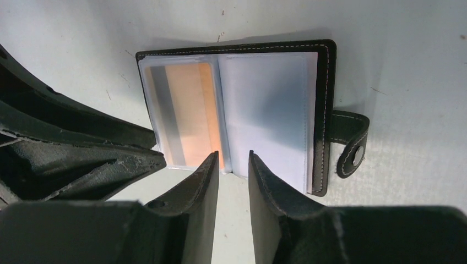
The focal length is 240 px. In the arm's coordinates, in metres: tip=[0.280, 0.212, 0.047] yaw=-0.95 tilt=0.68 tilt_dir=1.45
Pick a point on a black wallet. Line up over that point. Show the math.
Black wallet: pixel (239, 97)
Going straight down, the gripper lands at: (253, 140)
Gap right in the picture ≈ -0.011 m
Gap up in the picture ≈ 0.030 m
Picture right, in the arm's axes = (cos(yaw), sin(yaw)) = (cos(-0.95), sin(-0.95)) = (0.582, -0.813)
Picture up, in the arm's axes = (-sin(yaw), cos(yaw)) = (0.813, 0.582)
Move = gap right * picture right + gap up * picture up = -0.011 * (0.582, -0.813) + 0.030 * (0.813, 0.582) = (0.018, 0.026) m
New position = tip + move = (0.280, 0.212) + (0.018, 0.026) = (0.298, 0.238) m
Length of the move = sqrt(0.018^2 + 0.026^2) = 0.032 m
Lined up before moving (within 0.02 m)? 0.032 >= 0.02, so no
